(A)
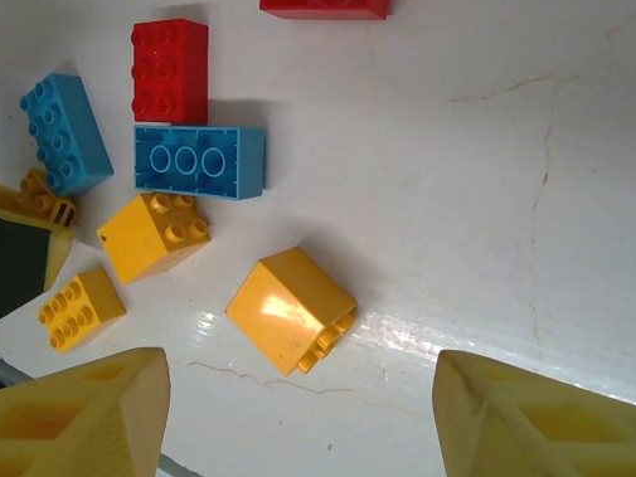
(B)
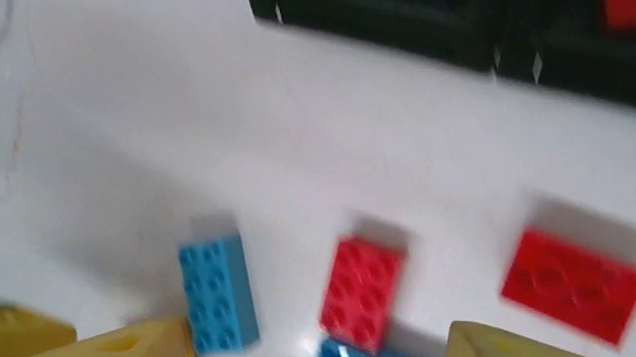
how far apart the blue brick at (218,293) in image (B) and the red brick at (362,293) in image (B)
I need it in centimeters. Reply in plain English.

About 8.4 cm apart.

